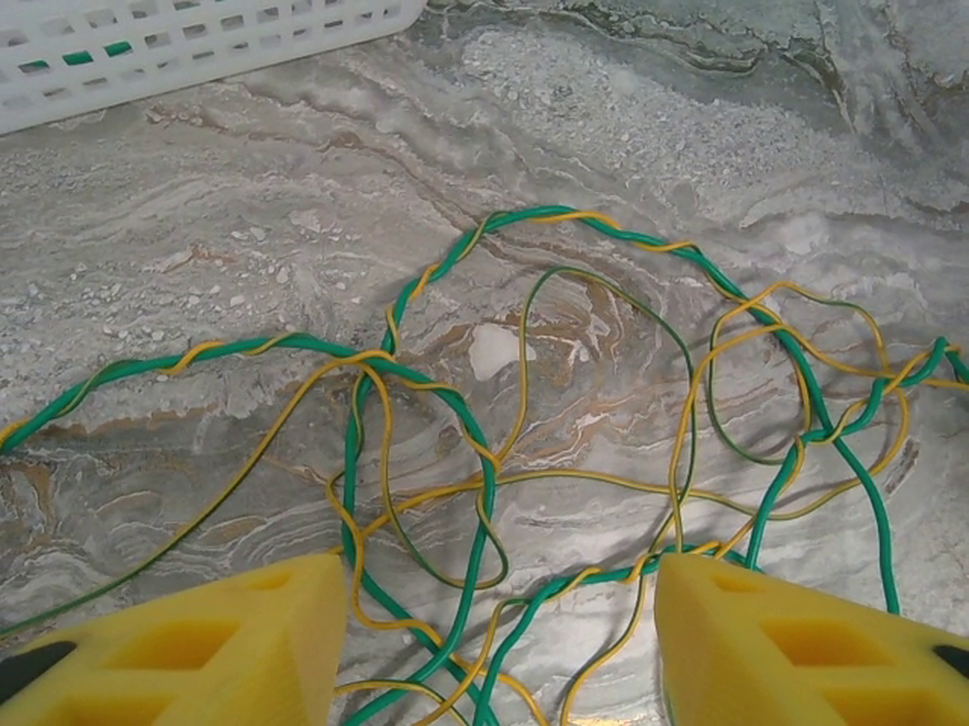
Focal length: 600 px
### Tell me the sideways distance I'd have to cover to line up with the white basket @ [76, 56].
left by 11.4 cm

### Where along the depth axis is the white basket @ [76, 56], counting from the camera?
15.7 cm

### In the image seen by the wrist camera, must the arm shift upward or downward to aim at the white basket @ [76, 56]?
up

